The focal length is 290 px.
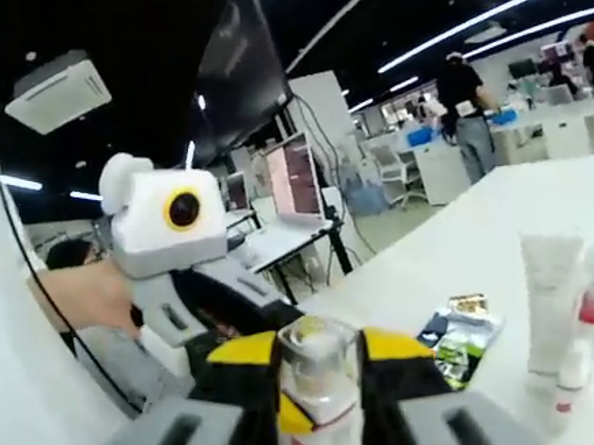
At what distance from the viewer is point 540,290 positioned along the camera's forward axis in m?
0.167

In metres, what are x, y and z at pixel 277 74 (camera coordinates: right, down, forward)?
(-0.043, -0.284, 0.497)

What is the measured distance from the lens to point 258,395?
2.64 inches

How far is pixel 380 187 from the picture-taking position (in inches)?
142.57

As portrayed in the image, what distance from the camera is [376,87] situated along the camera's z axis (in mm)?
4796

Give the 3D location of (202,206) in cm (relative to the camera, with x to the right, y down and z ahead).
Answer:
(-6.0, -1.0, 17.5)

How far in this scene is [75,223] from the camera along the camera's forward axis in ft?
14.098

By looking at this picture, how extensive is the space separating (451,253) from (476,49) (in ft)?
18.156

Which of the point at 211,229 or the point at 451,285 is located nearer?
the point at 211,229

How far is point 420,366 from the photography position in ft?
0.239

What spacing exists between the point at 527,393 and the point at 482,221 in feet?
1.770

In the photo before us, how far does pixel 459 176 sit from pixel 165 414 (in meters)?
3.048

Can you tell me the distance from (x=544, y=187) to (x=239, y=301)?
888 mm

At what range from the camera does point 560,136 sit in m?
1.394

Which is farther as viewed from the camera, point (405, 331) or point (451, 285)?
point (451, 285)

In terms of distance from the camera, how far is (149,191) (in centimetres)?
15.4

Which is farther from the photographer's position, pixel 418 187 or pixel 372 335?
pixel 418 187
